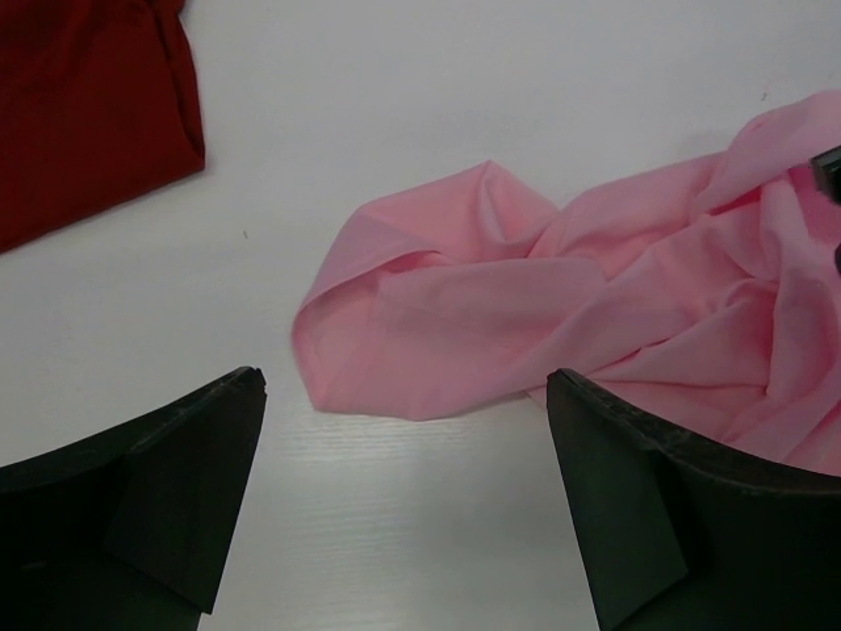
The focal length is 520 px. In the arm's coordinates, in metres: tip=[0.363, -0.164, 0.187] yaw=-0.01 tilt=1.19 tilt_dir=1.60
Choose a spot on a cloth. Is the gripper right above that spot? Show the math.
Cloth: at (100, 121)
Spot straight below the gripper: (447, 432)
Offset right in the image ≈ -0.247 m
Offset up in the image ≈ 0.225 m
Image right, in the arm's axes = (cos(yaw), sin(yaw)) = (cos(-0.01), sin(-0.01)) = (1.000, -0.010)
Image up, in the arm's axes = (-sin(yaw), cos(yaw)) = (0.010, 1.000)
Move = offset right × image right + offset up × image up = -0.247 × (1.000, -0.010) + 0.225 × (0.010, 1.000) = (-0.245, 0.227) m
Goal = tip + move = (0.363, -0.164) + (-0.245, 0.227) = (0.118, 0.063) m
Distance to move = √((-0.245)² + 0.227²) = 0.334 m
Lined up (within 0.02 m)? 0.334 ≥ 0.02, so no
